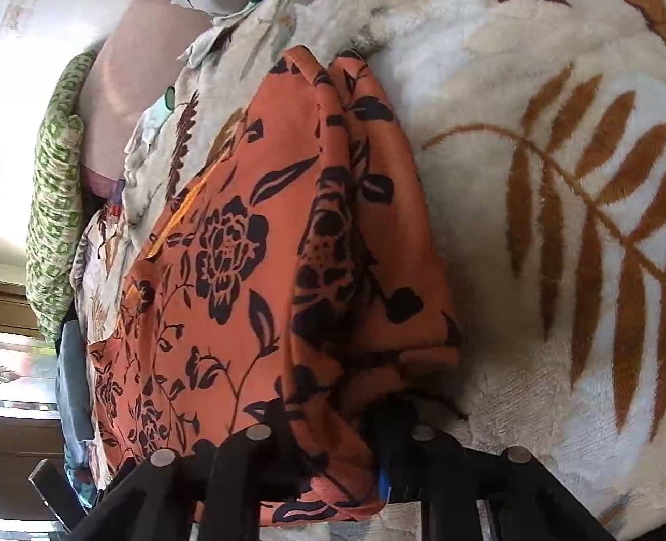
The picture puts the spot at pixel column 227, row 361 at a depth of 16 cm.
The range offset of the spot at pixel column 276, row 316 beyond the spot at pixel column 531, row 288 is 5 cm.
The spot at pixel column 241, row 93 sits 29 cm from the camera.
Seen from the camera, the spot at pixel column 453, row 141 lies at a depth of 11 cm.
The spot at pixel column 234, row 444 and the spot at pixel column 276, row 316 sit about 7 cm from each other.
